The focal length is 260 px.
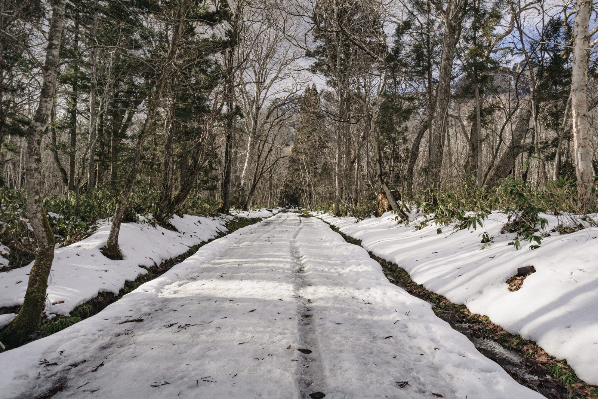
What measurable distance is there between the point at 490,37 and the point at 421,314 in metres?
15.2

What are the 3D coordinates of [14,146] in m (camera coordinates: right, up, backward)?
(-14.27, 2.67, -12.91)

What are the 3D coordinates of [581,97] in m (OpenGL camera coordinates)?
(5.41, 1.94, -4.93)

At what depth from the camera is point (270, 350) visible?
7.44ft

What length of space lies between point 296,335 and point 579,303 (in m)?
2.77

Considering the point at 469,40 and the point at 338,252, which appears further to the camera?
the point at 469,40

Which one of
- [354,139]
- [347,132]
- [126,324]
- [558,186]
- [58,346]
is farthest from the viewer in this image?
[354,139]

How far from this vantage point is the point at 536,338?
2.50 m

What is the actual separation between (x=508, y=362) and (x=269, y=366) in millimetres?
2233

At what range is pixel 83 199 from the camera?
7176mm

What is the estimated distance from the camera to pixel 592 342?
213cm

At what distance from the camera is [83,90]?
38.8 ft

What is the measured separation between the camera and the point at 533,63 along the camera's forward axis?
12117 millimetres

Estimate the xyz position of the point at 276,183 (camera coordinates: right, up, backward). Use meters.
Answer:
(-4.15, 2.98, -47.31)

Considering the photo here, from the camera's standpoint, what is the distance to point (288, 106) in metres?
18.0

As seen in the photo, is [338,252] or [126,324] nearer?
[126,324]

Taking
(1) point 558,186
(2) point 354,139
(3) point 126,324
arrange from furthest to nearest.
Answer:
(2) point 354,139, (1) point 558,186, (3) point 126,324

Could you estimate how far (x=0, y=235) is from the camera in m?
4.47

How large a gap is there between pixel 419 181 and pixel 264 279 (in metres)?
19.0

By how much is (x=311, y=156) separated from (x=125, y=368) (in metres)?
32.3

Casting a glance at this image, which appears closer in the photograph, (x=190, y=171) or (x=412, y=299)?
(x=412, y=299)

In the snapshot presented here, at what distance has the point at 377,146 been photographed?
998 cm

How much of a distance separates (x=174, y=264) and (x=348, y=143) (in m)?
12.6
